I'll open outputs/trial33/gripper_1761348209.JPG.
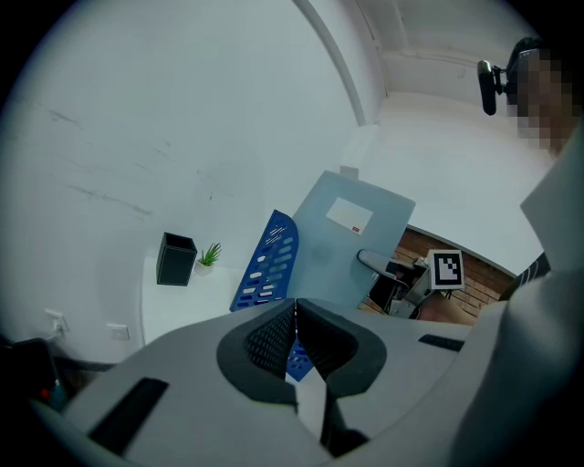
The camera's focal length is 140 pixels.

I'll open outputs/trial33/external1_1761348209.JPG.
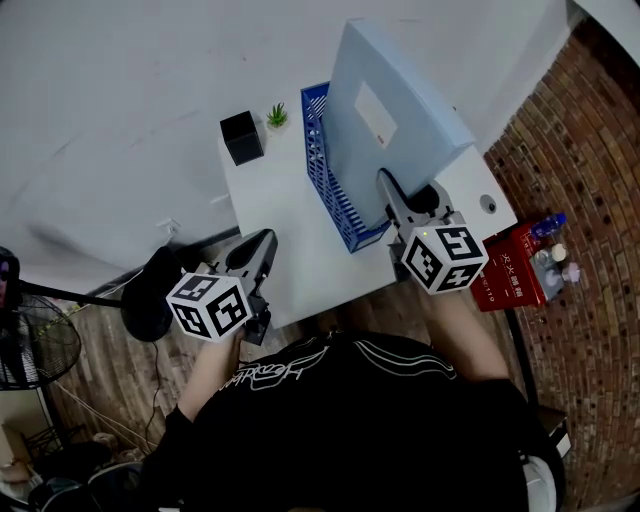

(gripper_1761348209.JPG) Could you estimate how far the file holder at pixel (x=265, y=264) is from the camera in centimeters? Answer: approx. 30.4 centimeters
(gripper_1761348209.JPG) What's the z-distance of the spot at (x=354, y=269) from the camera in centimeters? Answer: approx. 25.2 centimeters
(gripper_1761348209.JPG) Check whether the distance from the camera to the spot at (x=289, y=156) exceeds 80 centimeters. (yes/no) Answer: no
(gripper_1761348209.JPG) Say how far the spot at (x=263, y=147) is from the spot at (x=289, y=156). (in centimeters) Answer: approx. 14.6 centimeters
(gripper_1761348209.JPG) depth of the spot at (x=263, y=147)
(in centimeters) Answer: approx. 48.0 centimeters
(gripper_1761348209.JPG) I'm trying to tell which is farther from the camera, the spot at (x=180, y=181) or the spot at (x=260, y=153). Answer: the spot at (x=260, y=153)
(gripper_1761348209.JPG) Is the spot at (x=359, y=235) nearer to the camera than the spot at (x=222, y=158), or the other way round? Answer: the spot at (x=359, y=235)
